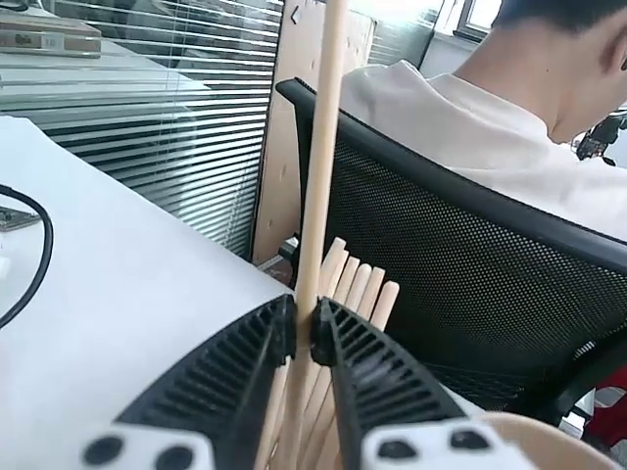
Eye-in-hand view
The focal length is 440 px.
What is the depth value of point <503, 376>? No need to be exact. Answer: Roughly 57 centimetres.
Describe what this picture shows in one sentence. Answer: A gripper holds a pale wooden stick near several similar sticks, with a white table, window blinds and a person in a mesh-backed chair behind.
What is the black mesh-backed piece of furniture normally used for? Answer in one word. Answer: Sitting
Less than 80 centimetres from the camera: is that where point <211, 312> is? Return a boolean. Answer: True
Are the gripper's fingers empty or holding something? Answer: They are holding a thin wooden stick.
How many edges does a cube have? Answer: A cube has twelve edges.
